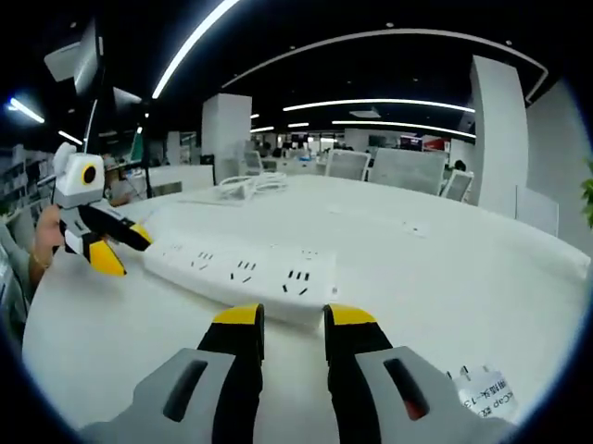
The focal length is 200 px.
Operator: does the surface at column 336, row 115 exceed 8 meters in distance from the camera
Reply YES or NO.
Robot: NO
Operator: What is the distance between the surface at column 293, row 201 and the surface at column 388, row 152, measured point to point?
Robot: 0.82 meters
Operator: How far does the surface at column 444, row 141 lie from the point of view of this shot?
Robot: 3.22 meters
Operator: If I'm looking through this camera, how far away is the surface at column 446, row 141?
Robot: 3.19 meters
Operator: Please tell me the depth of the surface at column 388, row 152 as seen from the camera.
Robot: 0.99 meters
